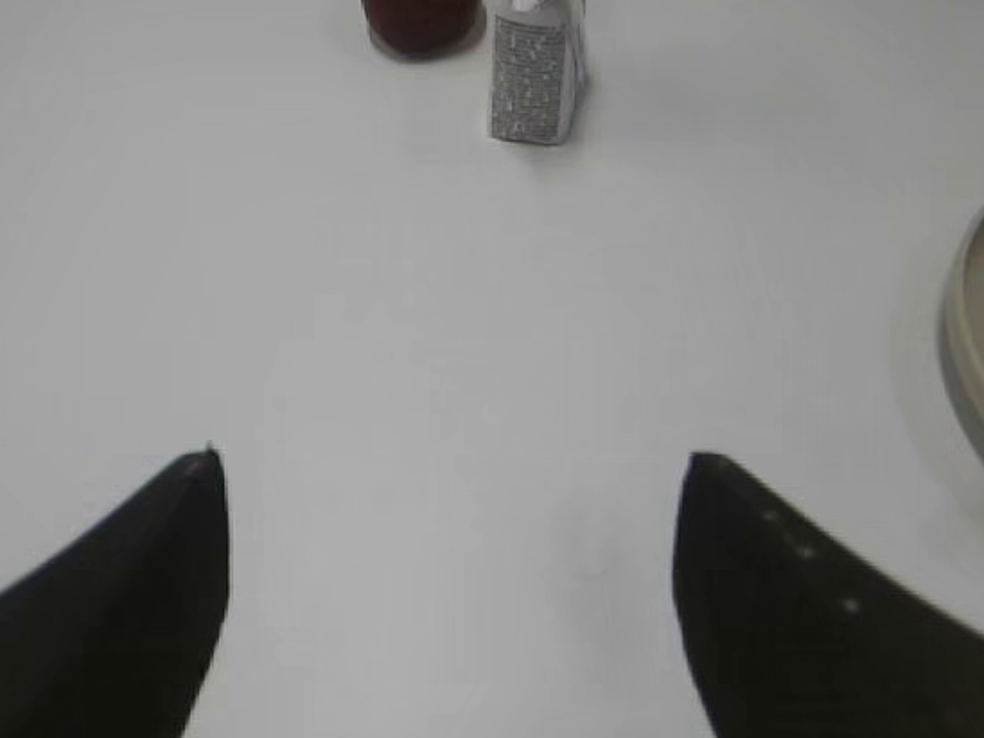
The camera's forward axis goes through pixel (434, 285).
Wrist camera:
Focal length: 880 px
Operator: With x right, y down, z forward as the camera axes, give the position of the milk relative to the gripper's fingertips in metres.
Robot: [0.045, -0.151, 0.273]
